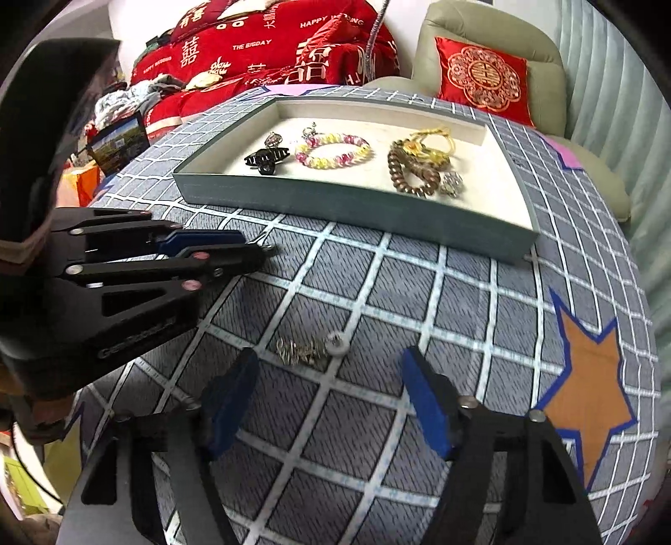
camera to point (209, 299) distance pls approx. 14.8cm
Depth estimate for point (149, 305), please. approx. 7.1cm
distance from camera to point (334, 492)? approx. 8.9cm
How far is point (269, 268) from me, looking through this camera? approx. 15.8cm
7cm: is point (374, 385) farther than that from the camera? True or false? true
